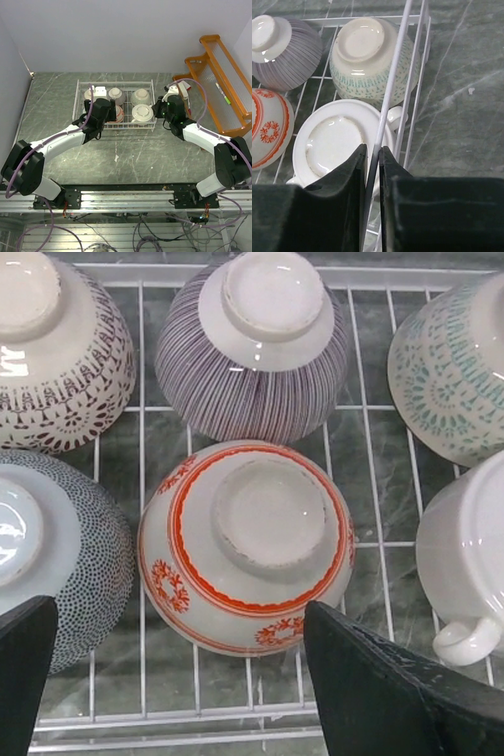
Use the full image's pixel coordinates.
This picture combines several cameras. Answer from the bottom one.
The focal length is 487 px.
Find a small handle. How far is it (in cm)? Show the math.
Location: (467, 644)
Edges: (465, 625), (469, 663)
Size in the image = √((469 - 465)² + (663 - 625)²) = 38 px
Real size ≈ 1.8 cm
Depth = focal length · real size / size in the image = 487 · 1.8 / 38 = 23.1 cm
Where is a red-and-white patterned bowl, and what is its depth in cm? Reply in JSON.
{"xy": [247, 543], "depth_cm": 19.8}
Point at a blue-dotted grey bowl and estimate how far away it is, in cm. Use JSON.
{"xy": [11, 549], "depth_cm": 19.3}
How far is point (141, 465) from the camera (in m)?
0.314
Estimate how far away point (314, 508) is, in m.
0.203
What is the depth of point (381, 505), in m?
0.321
